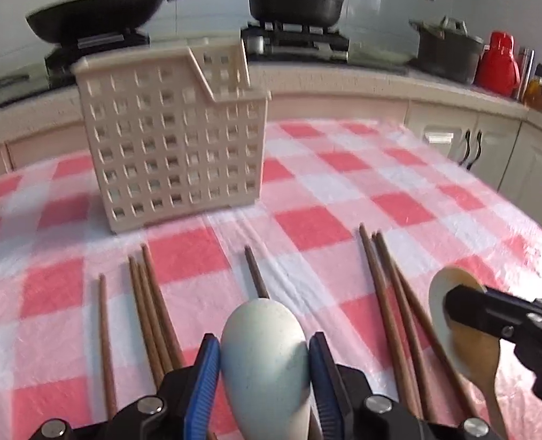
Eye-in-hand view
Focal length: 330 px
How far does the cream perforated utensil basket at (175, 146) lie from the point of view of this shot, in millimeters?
251mm.

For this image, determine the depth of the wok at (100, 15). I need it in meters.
0.481m.

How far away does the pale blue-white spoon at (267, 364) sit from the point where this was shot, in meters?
0.108m.

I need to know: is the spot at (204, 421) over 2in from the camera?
Yes.

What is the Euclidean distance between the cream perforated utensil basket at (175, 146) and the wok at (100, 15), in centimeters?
47.9cm.

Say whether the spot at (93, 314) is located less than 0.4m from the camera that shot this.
Yes.

